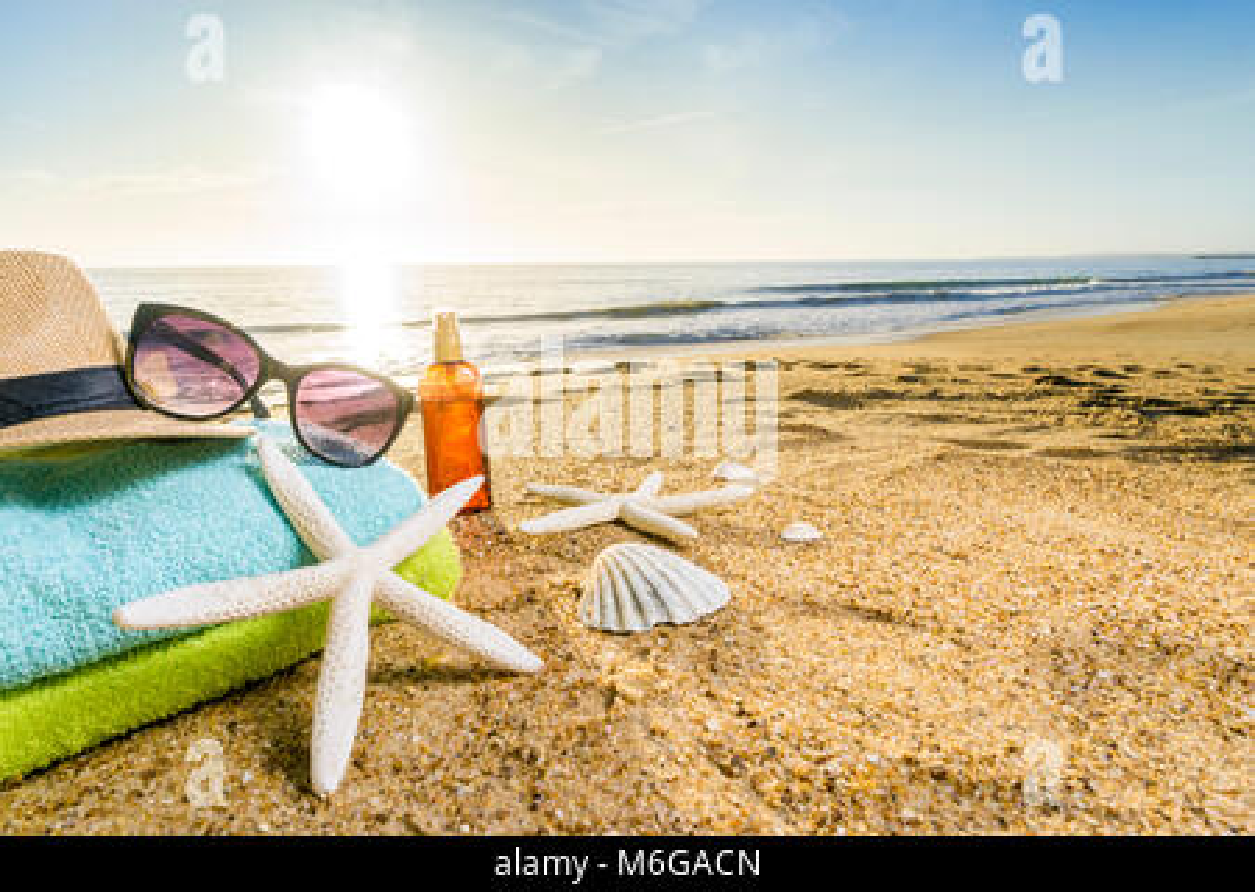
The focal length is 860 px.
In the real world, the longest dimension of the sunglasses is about 13 centimeters.
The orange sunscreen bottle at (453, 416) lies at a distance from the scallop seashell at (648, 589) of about 20 centimeters.
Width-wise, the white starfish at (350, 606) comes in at 18 centimeters.
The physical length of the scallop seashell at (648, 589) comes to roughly 8 centimeters.
